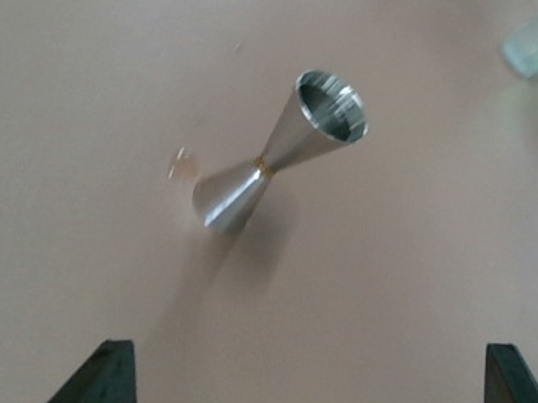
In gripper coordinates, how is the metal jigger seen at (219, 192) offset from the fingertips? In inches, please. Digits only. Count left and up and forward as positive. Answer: (2.7, 0.2, 7.9)
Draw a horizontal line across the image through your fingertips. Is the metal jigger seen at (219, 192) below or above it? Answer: above
